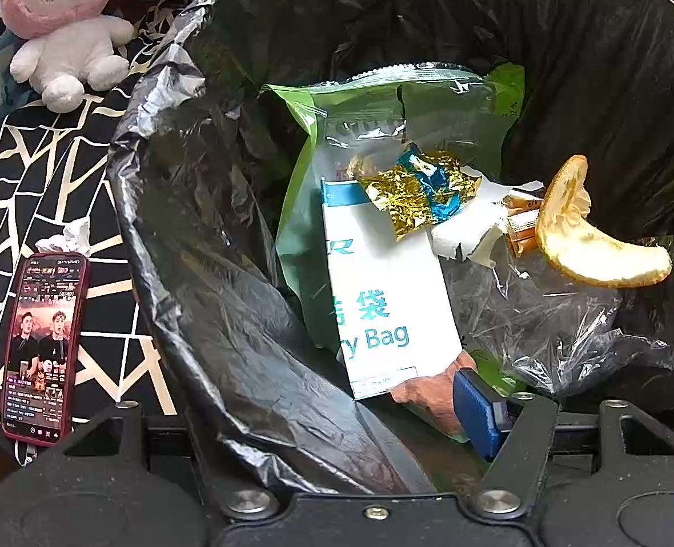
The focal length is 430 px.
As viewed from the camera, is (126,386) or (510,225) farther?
(126,386)

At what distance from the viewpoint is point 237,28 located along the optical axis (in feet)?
0.488

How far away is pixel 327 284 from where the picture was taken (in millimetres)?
224

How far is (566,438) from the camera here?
8.1 cm

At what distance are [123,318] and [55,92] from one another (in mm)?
295

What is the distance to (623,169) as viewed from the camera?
0.687 feet

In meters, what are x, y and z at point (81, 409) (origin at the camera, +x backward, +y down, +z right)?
(-0.279, 0.103, -0.199)

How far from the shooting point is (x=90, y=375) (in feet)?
0.955

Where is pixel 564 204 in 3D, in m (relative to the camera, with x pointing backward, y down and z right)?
(-0.182, -0.034, 0.107)

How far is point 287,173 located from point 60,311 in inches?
9.53

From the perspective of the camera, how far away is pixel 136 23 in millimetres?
491

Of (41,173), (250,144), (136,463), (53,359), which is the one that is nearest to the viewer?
(136,463)

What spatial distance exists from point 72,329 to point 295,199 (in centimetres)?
22.7

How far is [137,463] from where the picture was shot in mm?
68

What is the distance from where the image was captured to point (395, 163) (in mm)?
233

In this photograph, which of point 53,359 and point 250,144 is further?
point 53,359

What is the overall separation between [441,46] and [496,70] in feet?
0.126

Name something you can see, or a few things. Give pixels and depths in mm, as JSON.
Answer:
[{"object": "phone", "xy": [41, 349], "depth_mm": 288}, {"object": "black trash bag", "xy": [636, 58], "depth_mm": 172}, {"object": "tissue", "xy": [67, 238], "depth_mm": 335}, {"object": "citrus peel", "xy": [589, 241], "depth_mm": 184}]
